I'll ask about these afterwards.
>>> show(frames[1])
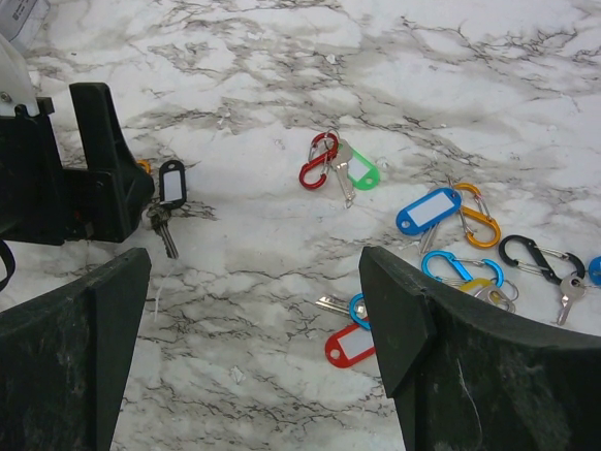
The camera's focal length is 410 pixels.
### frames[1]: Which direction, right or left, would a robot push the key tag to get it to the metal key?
right

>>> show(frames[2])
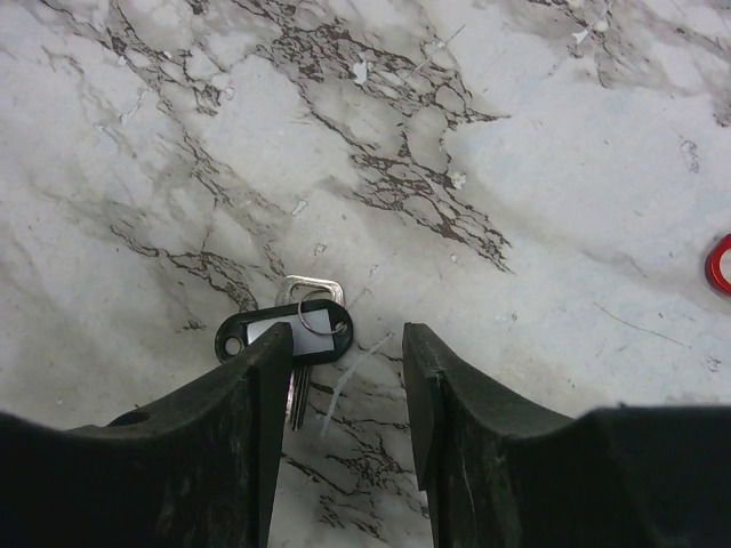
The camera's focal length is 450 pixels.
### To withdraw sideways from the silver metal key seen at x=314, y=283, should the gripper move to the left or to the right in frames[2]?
right

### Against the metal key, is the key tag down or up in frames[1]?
up

